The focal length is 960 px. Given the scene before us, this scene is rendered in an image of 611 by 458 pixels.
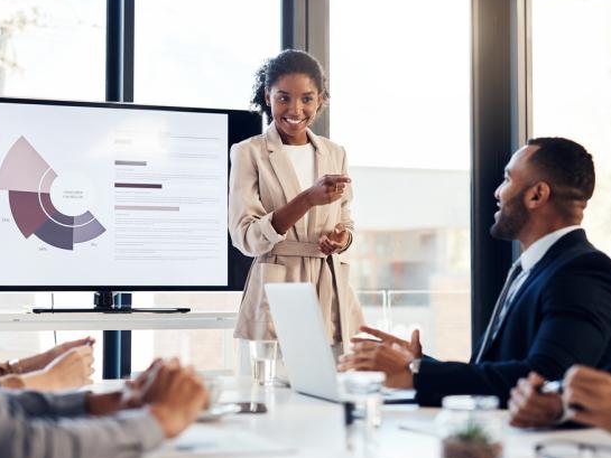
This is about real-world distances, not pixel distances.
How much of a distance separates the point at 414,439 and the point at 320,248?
5.99 feet

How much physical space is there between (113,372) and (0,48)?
139 centimetres

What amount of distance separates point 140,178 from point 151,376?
2.41 m

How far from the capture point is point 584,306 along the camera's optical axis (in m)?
1.96

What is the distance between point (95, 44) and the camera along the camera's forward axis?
3.96 metres

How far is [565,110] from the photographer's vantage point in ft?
14.7

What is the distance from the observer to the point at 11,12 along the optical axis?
3896mm

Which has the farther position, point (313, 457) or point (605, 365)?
point (605, 365)

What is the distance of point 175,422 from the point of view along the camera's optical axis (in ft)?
4.22

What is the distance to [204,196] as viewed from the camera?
3783 millimetres

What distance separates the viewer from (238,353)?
3.76 metres

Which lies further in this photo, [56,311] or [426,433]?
[56,311]

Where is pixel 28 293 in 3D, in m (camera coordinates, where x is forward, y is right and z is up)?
(3.88, -1.12, -0.26)

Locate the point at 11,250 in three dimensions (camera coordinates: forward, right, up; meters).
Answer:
(3.58, -1.10, -0.08)

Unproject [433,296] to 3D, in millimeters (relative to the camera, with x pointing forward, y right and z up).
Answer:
(4461, 594, -313)

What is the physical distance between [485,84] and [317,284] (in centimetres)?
168

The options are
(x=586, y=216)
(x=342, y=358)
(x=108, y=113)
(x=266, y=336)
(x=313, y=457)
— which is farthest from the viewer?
(x=586, y=216)

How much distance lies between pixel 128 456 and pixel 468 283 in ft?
11.2

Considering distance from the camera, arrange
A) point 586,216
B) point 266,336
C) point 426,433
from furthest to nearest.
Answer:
1. point 586,216
2. point 266,336
3. point 426,433

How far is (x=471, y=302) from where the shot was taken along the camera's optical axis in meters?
4.46

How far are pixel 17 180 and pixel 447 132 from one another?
6.37 feet

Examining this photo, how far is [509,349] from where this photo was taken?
214 centimetres

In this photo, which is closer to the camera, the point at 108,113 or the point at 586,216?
the point at 108,113
